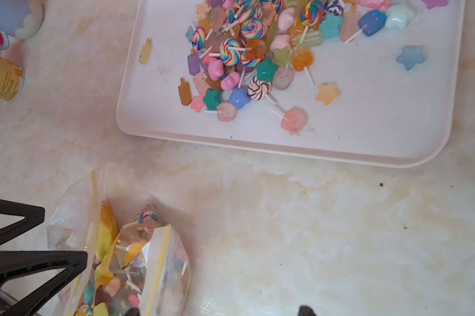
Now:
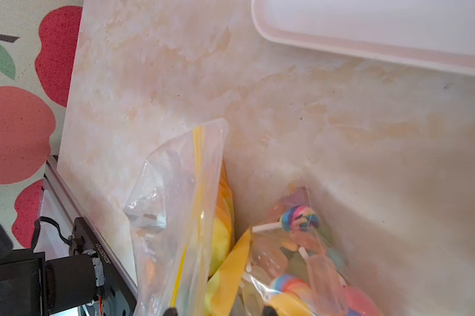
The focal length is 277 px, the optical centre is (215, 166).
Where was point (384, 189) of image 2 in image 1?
[182, 195]
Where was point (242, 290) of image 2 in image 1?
[115, 253]
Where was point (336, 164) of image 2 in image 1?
[164, 189]
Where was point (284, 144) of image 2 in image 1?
[140, 185]
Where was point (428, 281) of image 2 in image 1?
[202, 229]
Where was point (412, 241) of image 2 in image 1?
[194, 214]
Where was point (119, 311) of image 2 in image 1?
out of view
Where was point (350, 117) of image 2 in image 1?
[166, 166]
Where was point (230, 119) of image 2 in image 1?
[111, 178]
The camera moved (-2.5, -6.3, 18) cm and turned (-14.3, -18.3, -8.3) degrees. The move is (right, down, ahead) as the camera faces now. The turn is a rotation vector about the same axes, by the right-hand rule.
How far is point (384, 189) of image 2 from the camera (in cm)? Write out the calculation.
Match in image 1: (182, 195)
Lens distortion: small
Without the rotation = (182, 195) rotated by (14.3, 18.3, 8.3) degrees = (273, 126)
Shift in x = 273 − 384 = -111 px
Pixels from centre = 273 − 215 = 58 px
Depth = (focal length × move right − pixels from centre × move ahead) / shift = (277 × (-2.5) − 58 × 18) / (-111) = (-692.5 − 1044) / (-111) = -1736.5 / (-111) = 15.6 cm
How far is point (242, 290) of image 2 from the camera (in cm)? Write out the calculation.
Match in image 1: (115, 253)
Lens distortion: small, but non-square pixels can throw off triangulation
Estimated depth ≈ 15.0 cm
